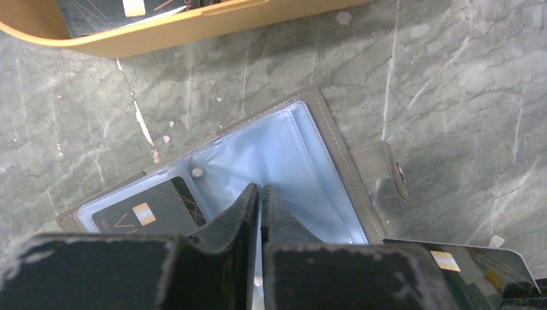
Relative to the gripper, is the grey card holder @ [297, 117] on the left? no
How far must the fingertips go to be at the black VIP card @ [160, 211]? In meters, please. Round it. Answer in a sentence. That's about 0.05 m.
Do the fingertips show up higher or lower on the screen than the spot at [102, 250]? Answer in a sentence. In the photo, the fingertips appear higher than the spot at [102, 250].
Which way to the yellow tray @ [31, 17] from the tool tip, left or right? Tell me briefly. left
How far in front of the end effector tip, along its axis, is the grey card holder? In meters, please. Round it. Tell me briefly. Approx. 0.03 m.
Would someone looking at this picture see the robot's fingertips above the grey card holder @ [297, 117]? No.
